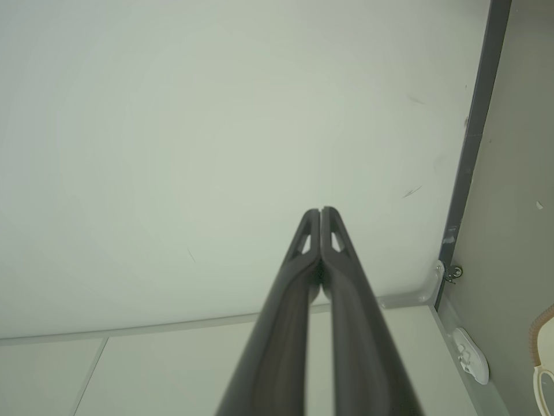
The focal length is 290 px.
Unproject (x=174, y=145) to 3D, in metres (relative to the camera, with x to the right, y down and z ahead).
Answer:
(-0.231, -0.142, 0.669)

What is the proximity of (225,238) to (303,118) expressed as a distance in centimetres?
40.3

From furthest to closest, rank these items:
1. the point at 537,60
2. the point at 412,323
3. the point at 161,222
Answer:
1. the point at 412,323
2. the point at 161,222
3. the point at 537,60

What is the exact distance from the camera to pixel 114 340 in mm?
996

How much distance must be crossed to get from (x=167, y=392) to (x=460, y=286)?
0.946 m

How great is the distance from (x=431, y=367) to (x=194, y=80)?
38.77 inches

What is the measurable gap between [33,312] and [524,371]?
145.0 centimetres

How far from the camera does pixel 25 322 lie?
1027mm

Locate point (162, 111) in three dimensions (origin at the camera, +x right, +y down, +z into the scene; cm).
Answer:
(-24.2, -20.4, 62.6)

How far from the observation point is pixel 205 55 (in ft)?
1.851

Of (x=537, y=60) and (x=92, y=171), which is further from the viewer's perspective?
(x=92, y=171)

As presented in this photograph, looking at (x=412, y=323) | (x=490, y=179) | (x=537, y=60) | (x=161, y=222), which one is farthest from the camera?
(x=412, y=323)

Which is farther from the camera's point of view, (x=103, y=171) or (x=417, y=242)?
(x=417, y=242)

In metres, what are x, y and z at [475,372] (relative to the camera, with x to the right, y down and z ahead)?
(0.576, 0.480, 0.765)

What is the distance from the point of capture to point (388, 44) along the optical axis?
553mm

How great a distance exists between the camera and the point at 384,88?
602 millimetres

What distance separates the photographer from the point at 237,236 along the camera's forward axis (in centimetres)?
83.0

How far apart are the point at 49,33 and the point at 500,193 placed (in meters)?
0.989

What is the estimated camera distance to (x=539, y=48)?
1.524 ft

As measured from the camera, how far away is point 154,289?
943 mm

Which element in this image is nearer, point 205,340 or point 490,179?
point 490,179

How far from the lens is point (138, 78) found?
1.926 feet

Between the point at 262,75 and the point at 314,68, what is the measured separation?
10.9 centimetres
